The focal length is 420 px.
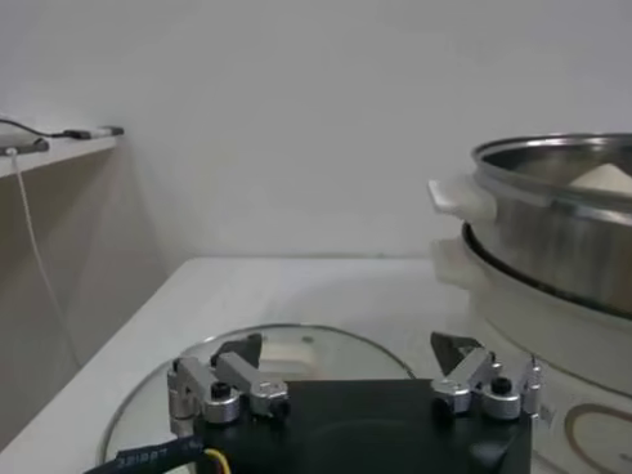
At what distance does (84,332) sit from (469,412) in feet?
2.822

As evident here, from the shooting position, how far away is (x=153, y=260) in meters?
0.761

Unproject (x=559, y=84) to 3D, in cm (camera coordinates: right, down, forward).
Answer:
(34.2, -21.4, 58.3)

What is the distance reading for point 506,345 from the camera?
0.322 meters

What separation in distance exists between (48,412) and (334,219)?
17.78 inches

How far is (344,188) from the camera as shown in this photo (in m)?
0.675

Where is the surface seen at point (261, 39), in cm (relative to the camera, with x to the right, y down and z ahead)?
(-7.8, -28.5, 61.4)

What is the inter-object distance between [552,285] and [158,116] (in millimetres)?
609

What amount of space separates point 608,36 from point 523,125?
149mm

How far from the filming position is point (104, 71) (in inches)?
25.90

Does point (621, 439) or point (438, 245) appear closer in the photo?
point (621, 439)

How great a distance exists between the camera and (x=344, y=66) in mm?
612

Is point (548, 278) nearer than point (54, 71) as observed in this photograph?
Yes

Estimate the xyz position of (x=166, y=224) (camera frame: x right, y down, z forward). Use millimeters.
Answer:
(-257, -21, 734)

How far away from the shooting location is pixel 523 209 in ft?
0.920

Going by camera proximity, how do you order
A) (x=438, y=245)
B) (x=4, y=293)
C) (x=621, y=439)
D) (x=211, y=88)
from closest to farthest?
1. (x=621, y=439)
2. (x=438, y=245)
3. (x=211, y=88)
4. (x=4, y=293)

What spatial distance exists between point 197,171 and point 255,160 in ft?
0.327

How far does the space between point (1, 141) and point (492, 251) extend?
0.565 meters

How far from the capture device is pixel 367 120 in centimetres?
63.4

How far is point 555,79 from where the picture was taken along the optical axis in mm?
582

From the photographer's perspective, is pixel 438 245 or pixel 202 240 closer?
pixel 438 245

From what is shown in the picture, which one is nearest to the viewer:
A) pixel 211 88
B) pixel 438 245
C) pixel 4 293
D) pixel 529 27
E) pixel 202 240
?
pixel 438 245

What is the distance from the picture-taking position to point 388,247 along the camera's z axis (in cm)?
70.0
